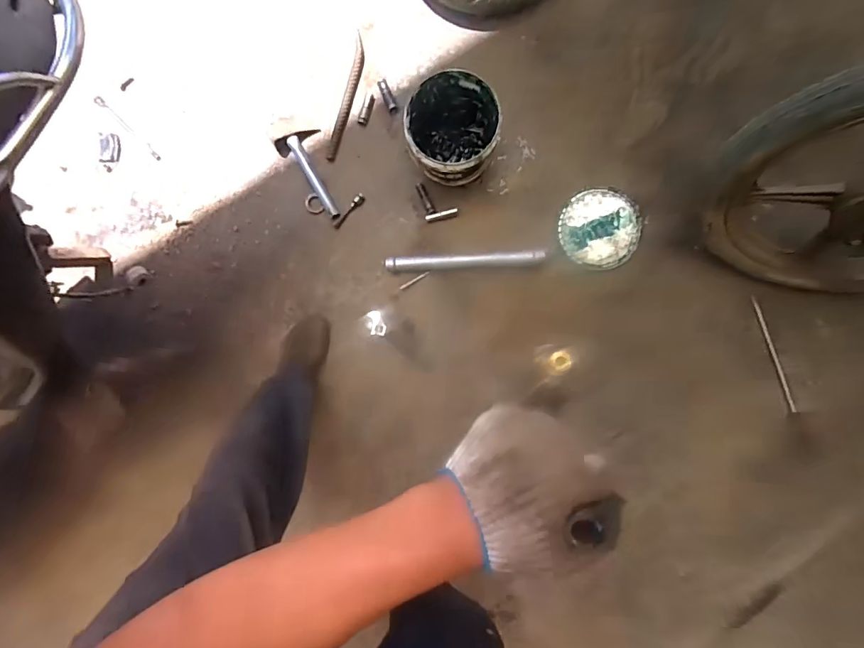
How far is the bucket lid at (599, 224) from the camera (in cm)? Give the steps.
Endpoints: (557, 229), (642, 229)
Real size ≈ 20.1 cm
Apparent size = 642 − 557 = 85 px
Focal length ≈ 450 px
Distance = focal length × real size / apparent size = 450 × 20.1 / 85 = 106.4 cm
